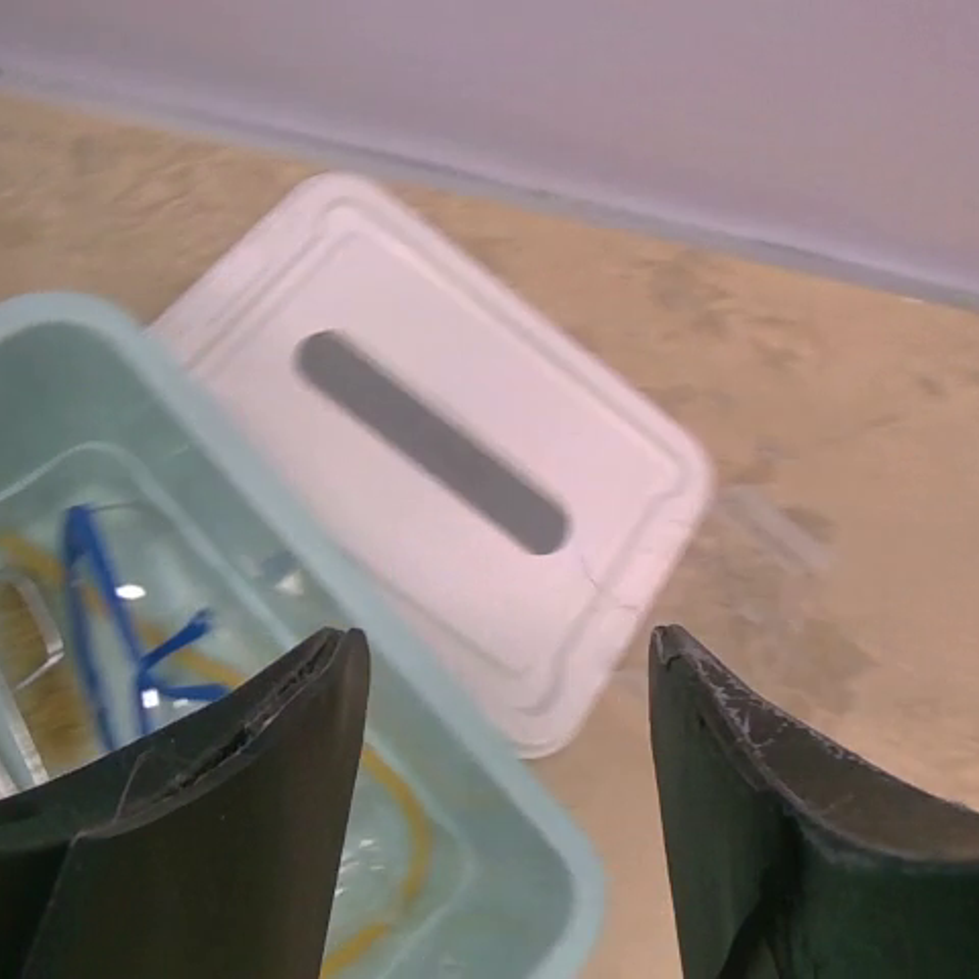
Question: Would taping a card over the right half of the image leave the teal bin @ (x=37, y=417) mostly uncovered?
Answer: yes

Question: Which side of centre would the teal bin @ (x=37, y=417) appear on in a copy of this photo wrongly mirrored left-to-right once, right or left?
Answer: right

